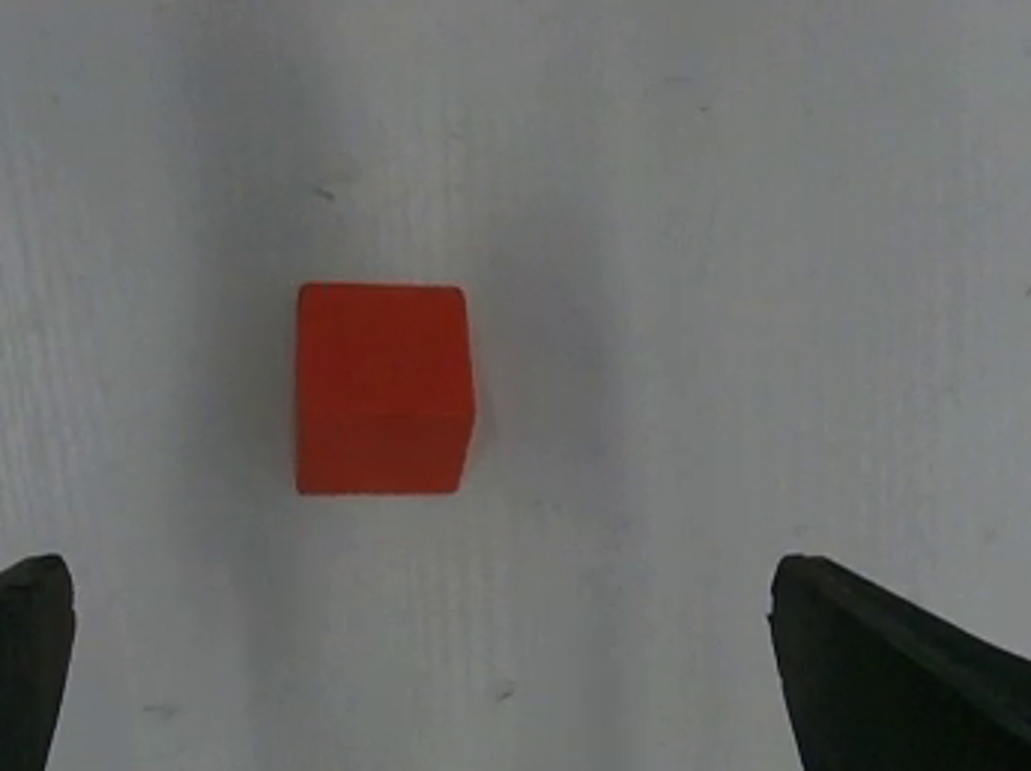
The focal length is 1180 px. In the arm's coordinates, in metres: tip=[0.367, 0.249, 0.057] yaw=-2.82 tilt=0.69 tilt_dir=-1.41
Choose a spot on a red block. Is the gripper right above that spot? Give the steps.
Red block: pixel (389, 407)
Going straight down, the gripper lands at: (392, 457)
Offset right in the image ≈ -0.001 m
Offset up in the image ≈ 0.010 m
Image right, in the arm's axes = (cos(yaw), sin(yaw)) = (cos(-2.82), sin(-2.82)) = (-0.949, -0.316)
Image up, in the arm's axes = (-sin(yaw), cos(yaw)) = (0.316, -0.949)
Move = offset right * image right + offset up * image up = -0.001 * (-0.949, -0.316) + 0.010 * (0.316, -0.949) = (0.004, -0.009) m
Goal = tip + move = (0.367, 0.249) + (0.004, -0.009) = (0.371, 0.240) m
Distance to move = sqrt(0.004^2 + (-0.009)^2) = 0.010 m
Lined up (within 0.02 m)? 0.010 < 0.02, so yes
